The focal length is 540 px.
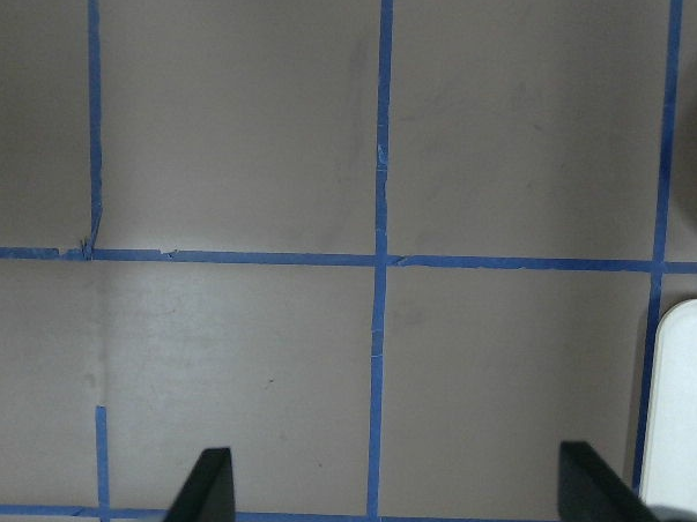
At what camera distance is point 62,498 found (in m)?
0.494

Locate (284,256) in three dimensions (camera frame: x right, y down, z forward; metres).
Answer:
(-0.055, -0.003, 0.466)

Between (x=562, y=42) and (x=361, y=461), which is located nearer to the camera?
(x=562, y=42)

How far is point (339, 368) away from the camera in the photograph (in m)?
0.476

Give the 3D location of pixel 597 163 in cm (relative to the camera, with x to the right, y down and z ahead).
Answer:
(21.0, -8.3, 45.3)

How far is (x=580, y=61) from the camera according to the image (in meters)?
0.444

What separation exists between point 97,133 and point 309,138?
0.589 ft

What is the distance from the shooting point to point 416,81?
0.448 metres

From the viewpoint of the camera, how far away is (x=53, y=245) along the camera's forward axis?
1.532 feet

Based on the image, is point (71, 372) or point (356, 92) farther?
point (71, 372)

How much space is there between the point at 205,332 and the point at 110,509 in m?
0.192

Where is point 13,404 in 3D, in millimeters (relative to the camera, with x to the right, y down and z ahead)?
(-302, 130, 484)

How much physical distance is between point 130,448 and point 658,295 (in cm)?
48.8

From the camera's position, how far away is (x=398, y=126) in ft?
1.485

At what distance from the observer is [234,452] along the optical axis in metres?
0.486

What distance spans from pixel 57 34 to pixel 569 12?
42.5 cm

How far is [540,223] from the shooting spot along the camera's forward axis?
0.459 metres

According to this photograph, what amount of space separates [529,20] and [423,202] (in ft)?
0.565

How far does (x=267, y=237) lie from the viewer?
464 mm

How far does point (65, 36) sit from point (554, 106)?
0.413 metres
